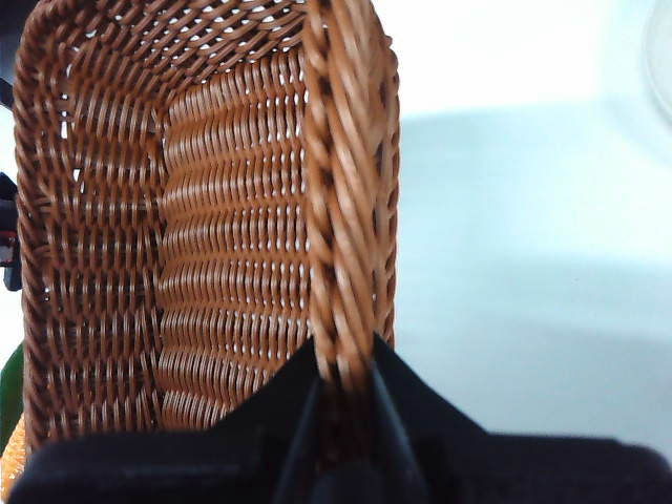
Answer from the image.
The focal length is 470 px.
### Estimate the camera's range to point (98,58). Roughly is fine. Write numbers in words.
Twenty-two centimetres

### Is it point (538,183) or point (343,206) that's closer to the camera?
Point (343,206)

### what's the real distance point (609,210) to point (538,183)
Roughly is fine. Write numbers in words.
Five centimetres

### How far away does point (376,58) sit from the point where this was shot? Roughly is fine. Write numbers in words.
Twelve centimetres

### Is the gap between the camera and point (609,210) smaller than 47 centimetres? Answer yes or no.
Yes

